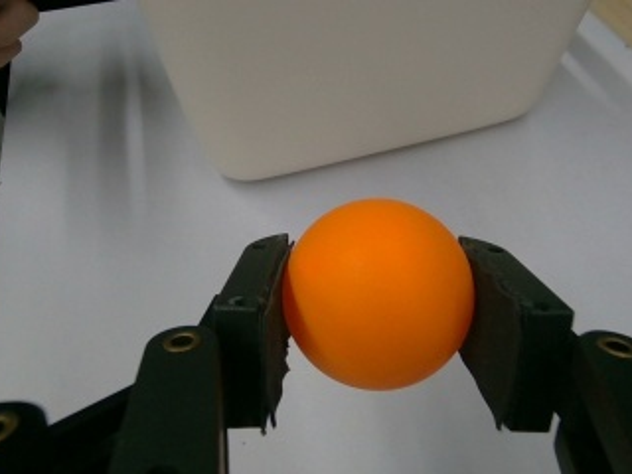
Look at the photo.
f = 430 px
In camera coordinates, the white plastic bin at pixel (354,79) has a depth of 230 millimeters.
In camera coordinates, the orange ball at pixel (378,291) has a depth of 65 millimeters.
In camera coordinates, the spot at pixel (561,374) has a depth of 67 millimeters.
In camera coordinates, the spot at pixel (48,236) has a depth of 279 millimeters.
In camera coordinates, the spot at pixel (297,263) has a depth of 75 millimeters.
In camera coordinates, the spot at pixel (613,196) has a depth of 271 millimeters.
